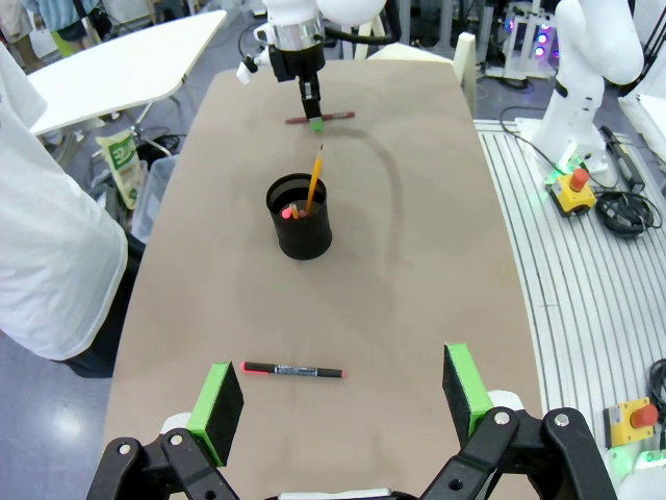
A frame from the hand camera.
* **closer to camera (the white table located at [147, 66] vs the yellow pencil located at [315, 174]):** yellow pencil
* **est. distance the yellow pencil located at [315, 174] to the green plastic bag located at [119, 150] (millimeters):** 1636
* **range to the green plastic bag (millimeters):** 1638
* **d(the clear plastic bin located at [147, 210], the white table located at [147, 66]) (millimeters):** 905
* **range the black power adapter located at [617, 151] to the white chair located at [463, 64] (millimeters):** 546
